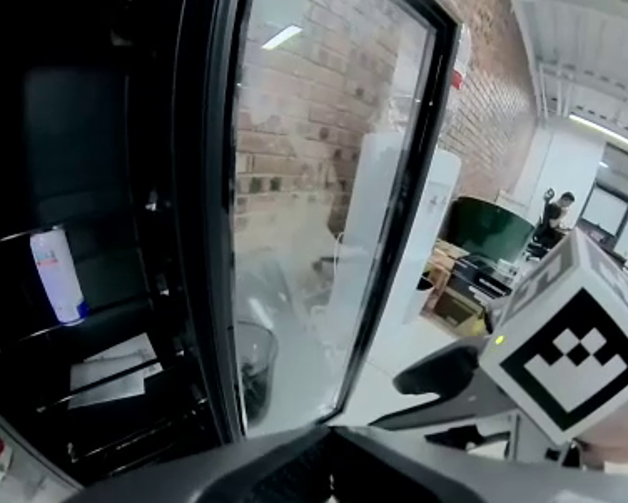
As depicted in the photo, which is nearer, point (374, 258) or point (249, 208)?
point (249, 208)

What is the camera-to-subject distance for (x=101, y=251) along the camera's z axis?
1.564ft

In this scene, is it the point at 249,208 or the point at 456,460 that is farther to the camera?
the point at 249,208

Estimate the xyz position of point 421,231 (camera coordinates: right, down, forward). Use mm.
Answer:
(394, -83, 899)

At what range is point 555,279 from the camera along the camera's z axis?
86 millimetres

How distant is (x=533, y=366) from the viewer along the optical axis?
80mm

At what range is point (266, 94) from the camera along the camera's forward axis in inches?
10.55

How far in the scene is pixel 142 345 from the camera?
1.868ft

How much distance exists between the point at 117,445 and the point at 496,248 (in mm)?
2361

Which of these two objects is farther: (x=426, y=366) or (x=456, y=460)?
(x=426, y=366)

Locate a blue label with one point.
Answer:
(55, 274)

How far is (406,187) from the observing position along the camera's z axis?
17.75 inches

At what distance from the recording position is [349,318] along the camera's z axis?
0.56m

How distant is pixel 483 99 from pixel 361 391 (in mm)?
2221

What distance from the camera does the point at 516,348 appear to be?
86mm

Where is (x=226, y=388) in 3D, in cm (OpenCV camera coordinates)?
(-14.4, 21.5, 35.3)

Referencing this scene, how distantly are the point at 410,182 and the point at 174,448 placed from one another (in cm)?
82.2

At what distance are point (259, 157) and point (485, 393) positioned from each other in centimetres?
30.9
